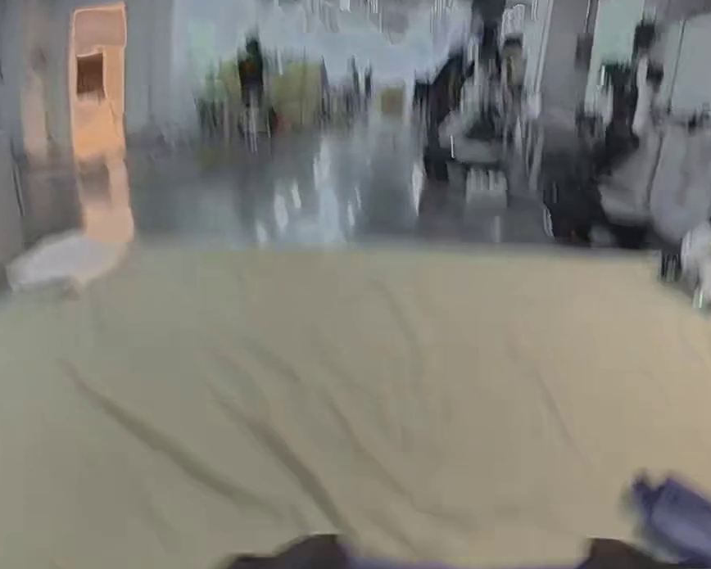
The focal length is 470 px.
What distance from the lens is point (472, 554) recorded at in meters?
0.346

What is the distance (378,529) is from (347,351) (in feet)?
0.979

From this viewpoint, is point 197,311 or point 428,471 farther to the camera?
point 197,311

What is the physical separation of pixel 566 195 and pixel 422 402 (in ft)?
7.889

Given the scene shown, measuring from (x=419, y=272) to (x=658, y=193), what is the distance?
10.079ft

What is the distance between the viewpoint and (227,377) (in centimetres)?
59.0

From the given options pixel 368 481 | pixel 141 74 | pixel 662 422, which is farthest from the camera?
pixel 141 74

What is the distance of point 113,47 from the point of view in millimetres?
5829

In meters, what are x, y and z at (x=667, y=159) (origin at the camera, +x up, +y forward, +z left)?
(1.032, 2.873, -2.253)

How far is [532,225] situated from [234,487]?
9.566 ft

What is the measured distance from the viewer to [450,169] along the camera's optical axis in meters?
3.900

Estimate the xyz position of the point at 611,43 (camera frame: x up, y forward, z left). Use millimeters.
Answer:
(2230, 3349, -2086)

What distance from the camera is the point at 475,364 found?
61.6 cm

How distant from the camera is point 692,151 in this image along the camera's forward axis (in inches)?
99.16

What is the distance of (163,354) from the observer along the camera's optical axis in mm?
637

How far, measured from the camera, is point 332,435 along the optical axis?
49.1 cm

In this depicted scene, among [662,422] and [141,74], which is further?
[141,74]

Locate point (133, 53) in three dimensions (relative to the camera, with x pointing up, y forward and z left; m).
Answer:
(3.332, 5.882, 3.339)

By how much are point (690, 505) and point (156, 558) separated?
20.62 inches

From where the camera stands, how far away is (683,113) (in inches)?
85.76

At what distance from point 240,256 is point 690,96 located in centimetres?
321.3

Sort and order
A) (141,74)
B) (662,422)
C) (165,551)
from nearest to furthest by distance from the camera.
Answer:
(165,551), (662,422), (141,74)

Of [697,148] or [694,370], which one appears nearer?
[694,370]
